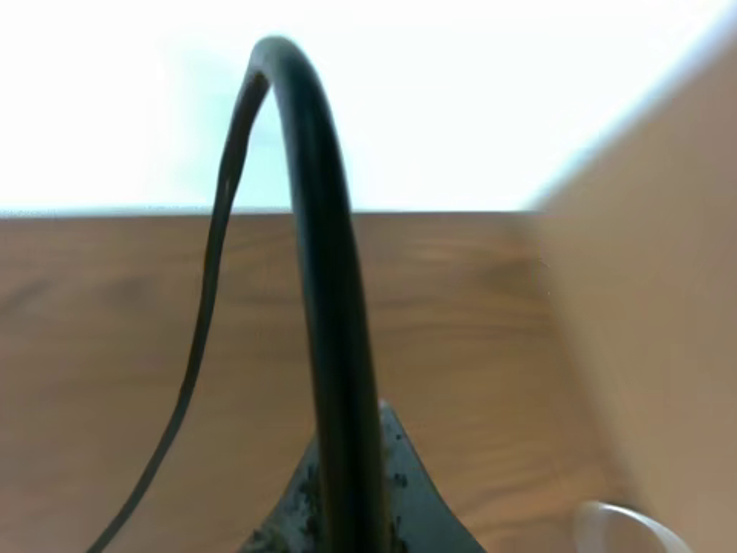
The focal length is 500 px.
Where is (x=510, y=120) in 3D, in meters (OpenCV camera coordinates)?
(0.132, -0.145, 0.469)

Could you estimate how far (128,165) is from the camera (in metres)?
0.387

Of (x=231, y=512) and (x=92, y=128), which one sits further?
(x=231, y=512)

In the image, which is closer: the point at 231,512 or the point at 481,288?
the point at 231,512

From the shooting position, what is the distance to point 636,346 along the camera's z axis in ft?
1.704

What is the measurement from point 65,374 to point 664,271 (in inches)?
21.18

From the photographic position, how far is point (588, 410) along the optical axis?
0.553 meters

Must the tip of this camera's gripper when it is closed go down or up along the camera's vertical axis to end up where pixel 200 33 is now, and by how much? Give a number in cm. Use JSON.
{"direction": "up", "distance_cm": 18.3}

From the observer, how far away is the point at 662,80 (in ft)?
1.527

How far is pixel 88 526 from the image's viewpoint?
13.41 inches

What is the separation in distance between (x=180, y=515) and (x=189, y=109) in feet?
0.980

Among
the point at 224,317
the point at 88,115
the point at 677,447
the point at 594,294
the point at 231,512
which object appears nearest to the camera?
the point at 88,115

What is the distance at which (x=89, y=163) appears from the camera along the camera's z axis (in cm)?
37.4

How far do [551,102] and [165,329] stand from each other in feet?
1.309

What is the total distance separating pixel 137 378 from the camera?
0.395 meters

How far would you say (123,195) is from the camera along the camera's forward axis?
0.420 meters

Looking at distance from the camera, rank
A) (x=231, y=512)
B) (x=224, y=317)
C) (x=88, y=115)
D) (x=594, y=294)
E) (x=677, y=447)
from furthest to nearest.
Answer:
1. (x=594, y=294)
2. (x=677, y=447)
3. (x=224, y=317)
4. (x=231, y=512)
5. (x=88, y=115)

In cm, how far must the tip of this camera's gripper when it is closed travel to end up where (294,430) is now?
34.9

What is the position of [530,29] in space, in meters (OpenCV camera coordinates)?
(0.118, -0.181, 0.367)

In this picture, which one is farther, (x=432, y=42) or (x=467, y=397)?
(x=467, y=397)

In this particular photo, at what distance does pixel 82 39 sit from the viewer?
0.280 meters

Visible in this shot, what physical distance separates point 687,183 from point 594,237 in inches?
4.30

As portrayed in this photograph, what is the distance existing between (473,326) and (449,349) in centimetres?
4.5

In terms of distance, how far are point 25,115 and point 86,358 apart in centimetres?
18.5

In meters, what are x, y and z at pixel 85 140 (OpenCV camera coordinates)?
(-0.206, -0.099, 0.352)

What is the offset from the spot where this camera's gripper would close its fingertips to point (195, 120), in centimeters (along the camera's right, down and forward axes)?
(-12.4, -15.0, 26.8)

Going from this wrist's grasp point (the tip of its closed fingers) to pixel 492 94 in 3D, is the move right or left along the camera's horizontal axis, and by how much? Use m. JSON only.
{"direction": "right", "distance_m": 0.108}
